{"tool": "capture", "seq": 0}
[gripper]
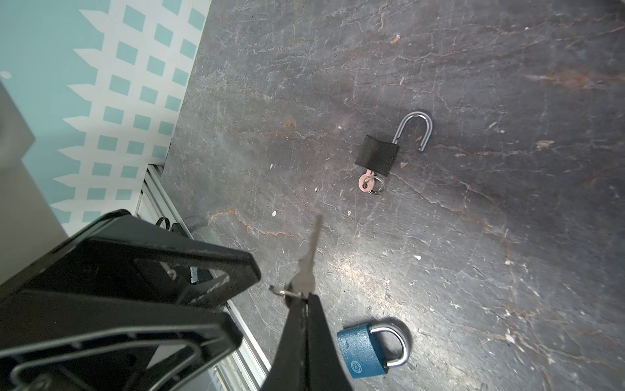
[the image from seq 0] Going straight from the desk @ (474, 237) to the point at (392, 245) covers 6.1 centimetres.
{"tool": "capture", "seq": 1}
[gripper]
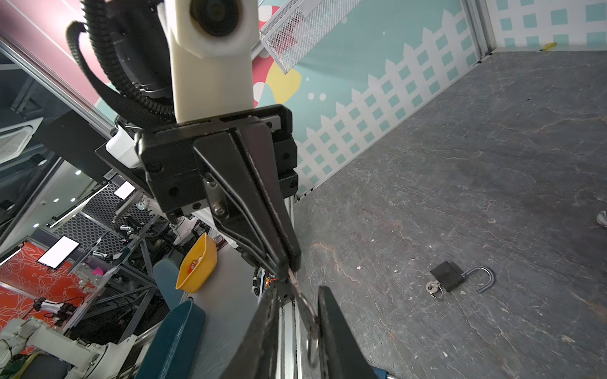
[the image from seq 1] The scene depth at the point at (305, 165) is 77.6 centimetres.
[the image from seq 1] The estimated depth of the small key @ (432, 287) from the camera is 30.9 centimetres.
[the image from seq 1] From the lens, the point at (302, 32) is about 47.4 centimetres away.
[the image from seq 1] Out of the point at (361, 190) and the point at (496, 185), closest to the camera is the point at (496, 185).
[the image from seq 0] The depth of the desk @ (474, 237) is 16.6 centimetres.
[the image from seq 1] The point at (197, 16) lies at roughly 8.7 centimetres from the camera.
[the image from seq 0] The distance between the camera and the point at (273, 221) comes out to 28.9 centimetres.
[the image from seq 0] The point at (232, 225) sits 33.8 centimetres from the camera.
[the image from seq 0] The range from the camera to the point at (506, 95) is 15.9 centimetres.
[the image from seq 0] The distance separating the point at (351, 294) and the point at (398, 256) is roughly 6.1 centimetres.
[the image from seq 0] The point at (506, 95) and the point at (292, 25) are 24.9 centimetres apart.
